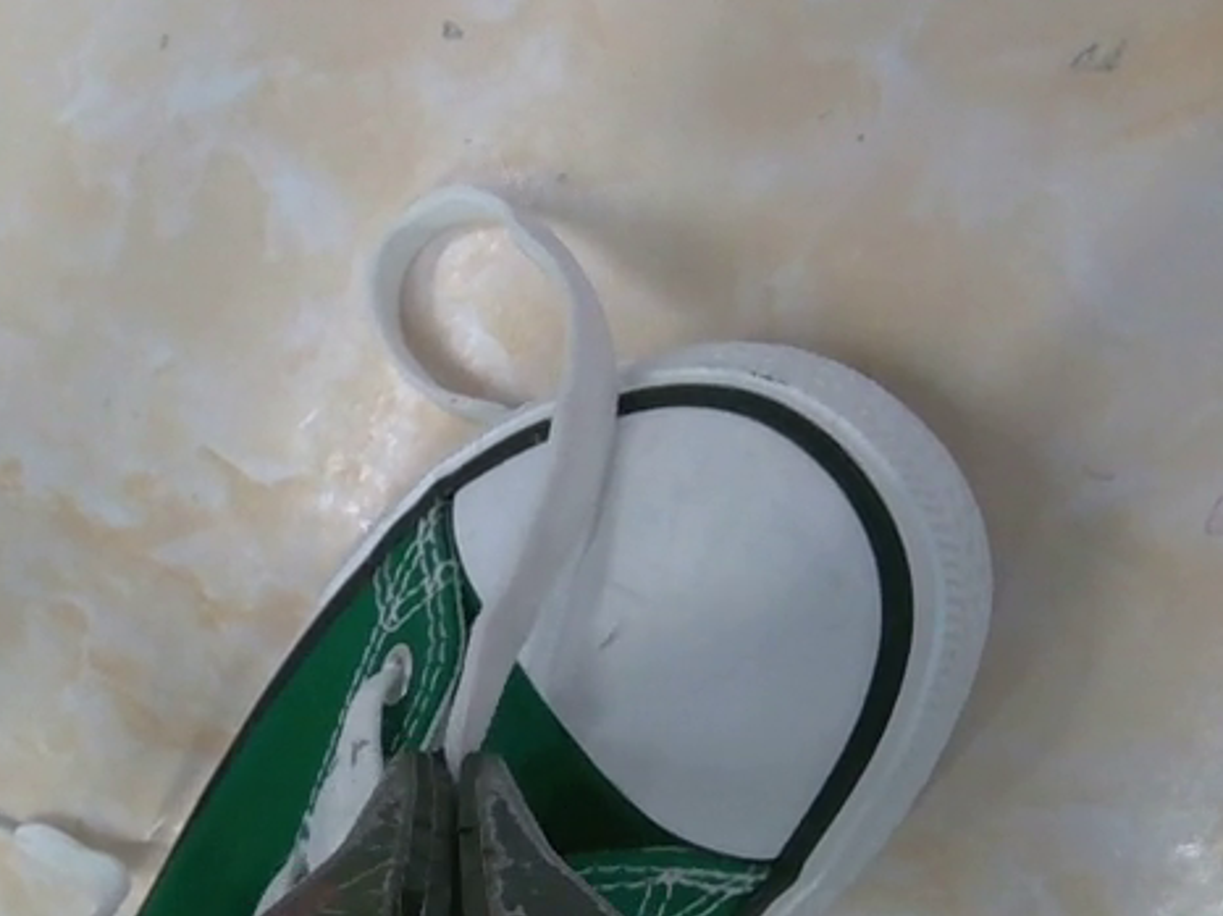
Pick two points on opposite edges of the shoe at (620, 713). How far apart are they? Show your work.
Real size: about 9.6 cm
Edges: (327, 601), (898, 819)
Size in the image = sqrt((898 - 327)^2 + (819 - 601)^2) = 611 px
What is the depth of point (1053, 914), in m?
0.18
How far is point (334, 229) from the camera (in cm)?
21.1
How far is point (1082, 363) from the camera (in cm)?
16.1
